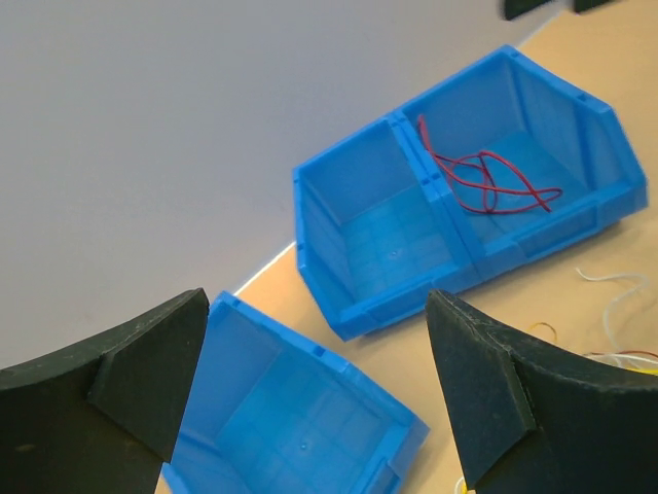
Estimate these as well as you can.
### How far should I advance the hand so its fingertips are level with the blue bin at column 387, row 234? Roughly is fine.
27 cm ahead.

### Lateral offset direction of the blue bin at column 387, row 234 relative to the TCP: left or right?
Confirmed: right.

